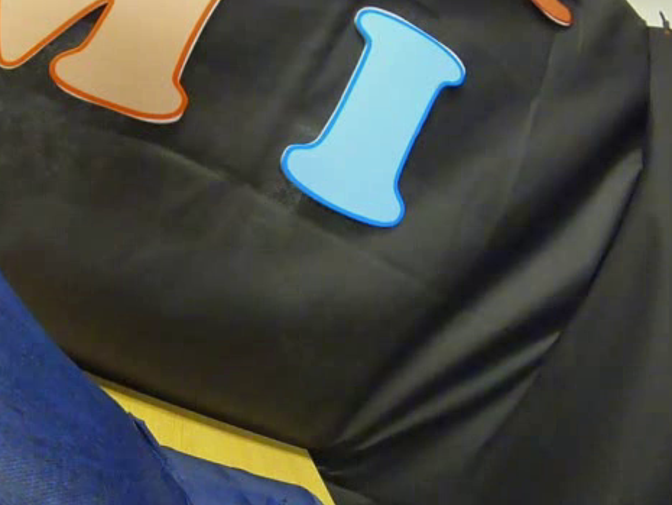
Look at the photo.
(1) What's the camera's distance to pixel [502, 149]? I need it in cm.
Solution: 63.8 centimeters
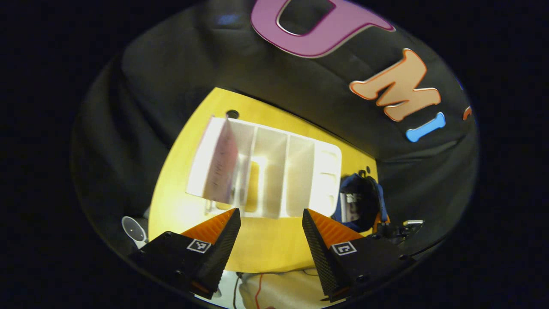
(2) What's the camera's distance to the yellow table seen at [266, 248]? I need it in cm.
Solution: 37.0 centimeters
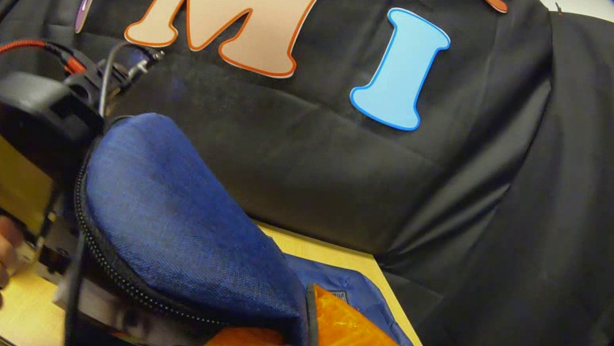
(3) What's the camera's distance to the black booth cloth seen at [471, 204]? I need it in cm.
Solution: 58.8 centimeters
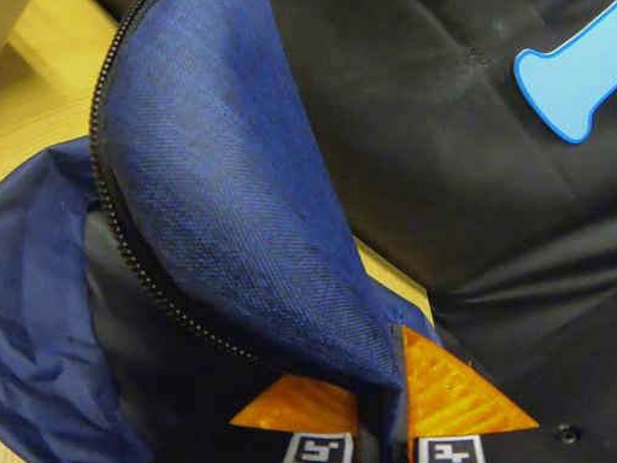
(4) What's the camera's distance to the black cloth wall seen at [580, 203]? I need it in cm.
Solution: 48.6 centimeters
